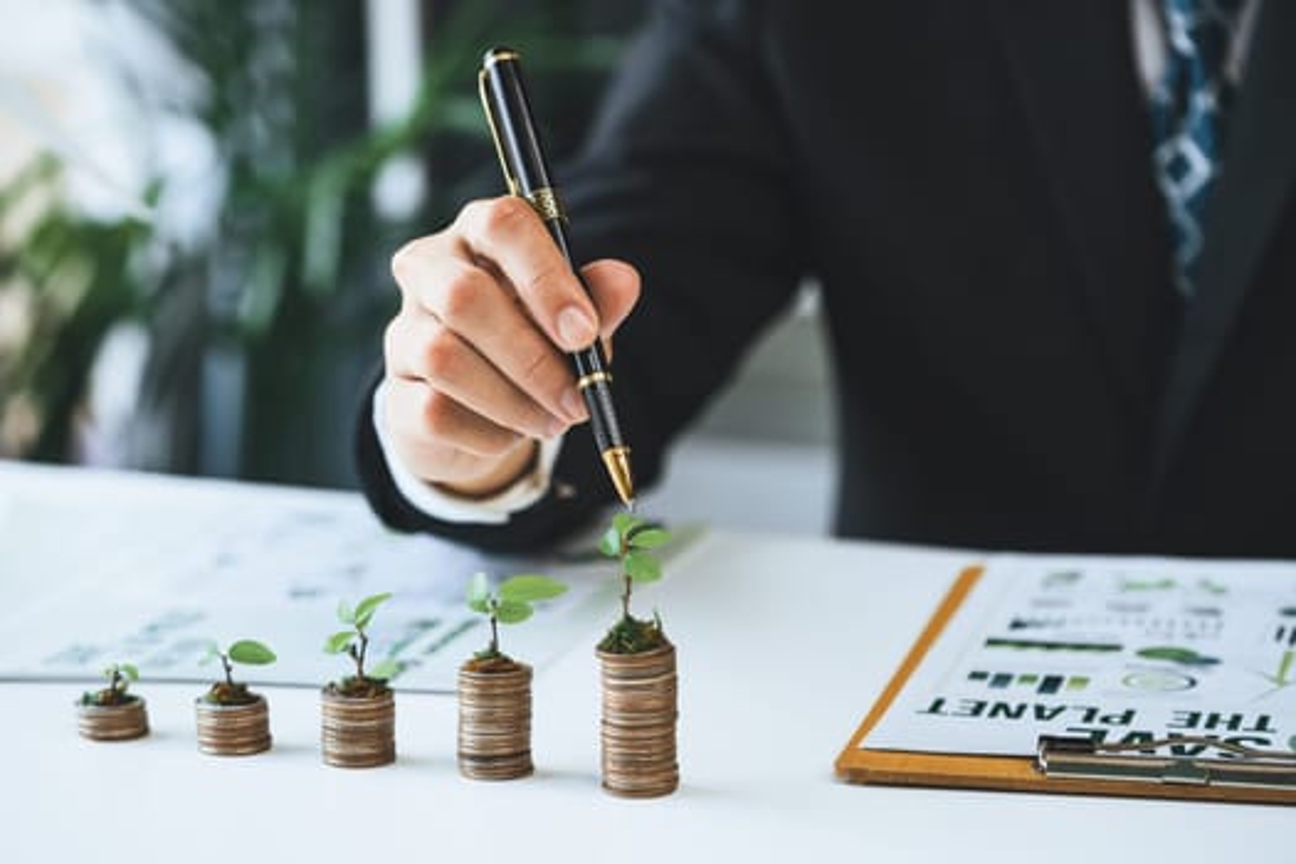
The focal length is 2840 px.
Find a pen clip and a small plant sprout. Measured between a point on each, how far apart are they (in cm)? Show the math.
Pen clip: pixel (494, 134), depth ≈ 84.1 cm
Small plant sprout: pixel (633, 573), depth ≈ 76.5 cm
Offset in the image plane ≈ 13.3 cm
Depth offset = 84.1 − 76.5 = 7.6 cm
Total distance = √(offset in the image plane² + depth offset²) = √(13.3² + 7.6²) = 15.3 cm
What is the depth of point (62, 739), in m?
0.84
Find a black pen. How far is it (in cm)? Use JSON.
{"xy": [556, 220], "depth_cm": 83.4}
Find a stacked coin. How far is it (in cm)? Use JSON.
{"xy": [640, 722], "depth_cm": 77.2}
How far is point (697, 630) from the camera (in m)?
0.94
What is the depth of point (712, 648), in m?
0.91
